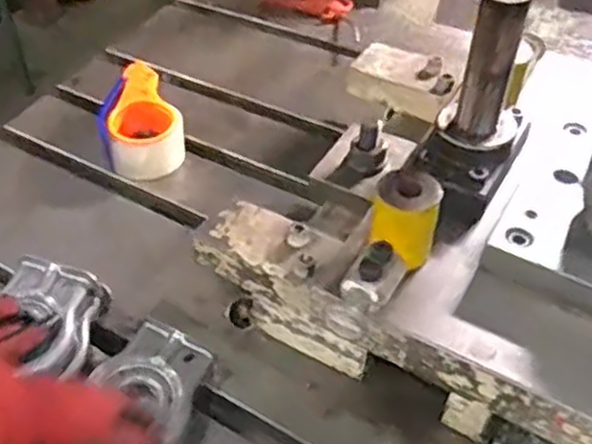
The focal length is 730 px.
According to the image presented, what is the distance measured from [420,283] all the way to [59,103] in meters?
0.62

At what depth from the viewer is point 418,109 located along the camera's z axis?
855mm

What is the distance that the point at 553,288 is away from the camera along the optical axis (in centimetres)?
61.8

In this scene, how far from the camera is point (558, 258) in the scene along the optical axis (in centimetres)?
62.6

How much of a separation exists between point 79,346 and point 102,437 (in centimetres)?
22.1

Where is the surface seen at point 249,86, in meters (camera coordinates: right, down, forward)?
(-0.065, -0.189, 1.017)

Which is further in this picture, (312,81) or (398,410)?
(312,81)

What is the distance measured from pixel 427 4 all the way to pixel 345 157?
51.6 centimetres

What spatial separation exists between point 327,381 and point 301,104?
1.364 ft

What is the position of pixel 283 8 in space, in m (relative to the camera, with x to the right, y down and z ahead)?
(-0.019, -0.327, 1.113)

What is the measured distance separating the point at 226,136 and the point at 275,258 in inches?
10.91

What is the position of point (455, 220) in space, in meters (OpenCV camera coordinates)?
(0.140, -0.003, 0.688)

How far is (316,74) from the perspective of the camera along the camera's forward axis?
1027 millimetres

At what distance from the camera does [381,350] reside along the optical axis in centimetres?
62.8

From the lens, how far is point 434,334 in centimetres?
59.9

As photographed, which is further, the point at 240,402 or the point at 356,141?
the point at 356,141

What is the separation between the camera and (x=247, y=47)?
44.70 inches

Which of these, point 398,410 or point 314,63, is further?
point 314,63

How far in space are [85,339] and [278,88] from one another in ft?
1.58

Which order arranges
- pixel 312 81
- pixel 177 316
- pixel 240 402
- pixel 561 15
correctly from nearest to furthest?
pixel 240 402, pixel 177 316, pixel 312 81, pixel 561 15

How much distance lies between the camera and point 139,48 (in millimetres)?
1149

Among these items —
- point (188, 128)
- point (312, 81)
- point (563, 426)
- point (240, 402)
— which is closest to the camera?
point (563, 426)

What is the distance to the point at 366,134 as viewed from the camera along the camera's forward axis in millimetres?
755
